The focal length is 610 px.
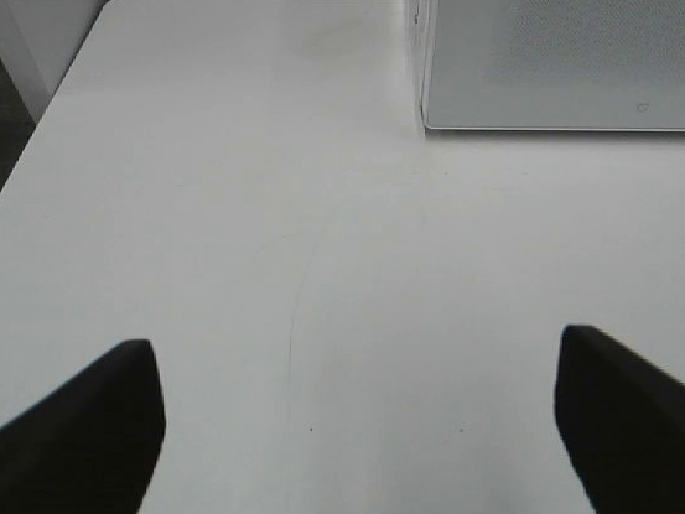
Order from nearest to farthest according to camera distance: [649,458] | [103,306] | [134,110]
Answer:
[649,458] < [103,306] < [134,110]

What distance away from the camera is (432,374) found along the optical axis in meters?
0.386

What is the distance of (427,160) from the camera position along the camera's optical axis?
512 mm

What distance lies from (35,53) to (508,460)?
1.716ft

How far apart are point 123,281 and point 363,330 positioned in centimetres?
17.6

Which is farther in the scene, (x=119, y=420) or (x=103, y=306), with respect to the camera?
(x=103, y=306)

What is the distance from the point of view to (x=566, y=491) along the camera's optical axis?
33.9 cm

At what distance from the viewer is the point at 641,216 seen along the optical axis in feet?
1.514

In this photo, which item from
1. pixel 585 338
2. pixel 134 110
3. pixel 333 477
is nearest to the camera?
pixel 585 338

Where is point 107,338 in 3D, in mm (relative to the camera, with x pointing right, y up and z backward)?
(-155, -54, -412)

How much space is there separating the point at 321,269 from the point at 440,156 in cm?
15.3

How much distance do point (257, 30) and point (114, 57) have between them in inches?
5.80

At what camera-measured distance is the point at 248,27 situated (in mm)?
651

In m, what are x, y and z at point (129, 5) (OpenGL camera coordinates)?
(-0.238, 0.282, -0.688)

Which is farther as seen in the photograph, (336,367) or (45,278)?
(45,278)

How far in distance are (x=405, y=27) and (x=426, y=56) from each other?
0.601 feet

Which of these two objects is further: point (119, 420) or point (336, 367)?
point (336, 367)

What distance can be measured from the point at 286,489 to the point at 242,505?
2.5cm

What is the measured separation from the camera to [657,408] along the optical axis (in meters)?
0.087

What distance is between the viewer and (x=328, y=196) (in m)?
0.489

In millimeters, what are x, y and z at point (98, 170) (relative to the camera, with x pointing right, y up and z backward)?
(-204, 73, -518)

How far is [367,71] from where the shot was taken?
1.953 ft

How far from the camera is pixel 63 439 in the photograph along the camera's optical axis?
0.087 meters
